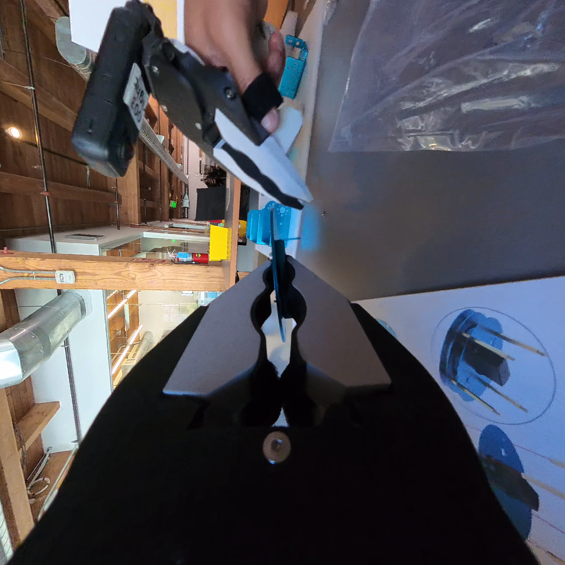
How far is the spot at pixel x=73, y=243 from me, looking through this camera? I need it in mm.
approximately 3357 millimetres
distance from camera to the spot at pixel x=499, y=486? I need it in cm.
approximately 9.4 centimetres
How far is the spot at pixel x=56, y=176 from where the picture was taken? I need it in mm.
approximately 4126 millimetres
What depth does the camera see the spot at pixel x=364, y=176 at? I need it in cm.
approximately 18.3 centimetres
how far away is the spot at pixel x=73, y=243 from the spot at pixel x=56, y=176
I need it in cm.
approximately 179.0 centimetres
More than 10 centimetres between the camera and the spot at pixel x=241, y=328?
no
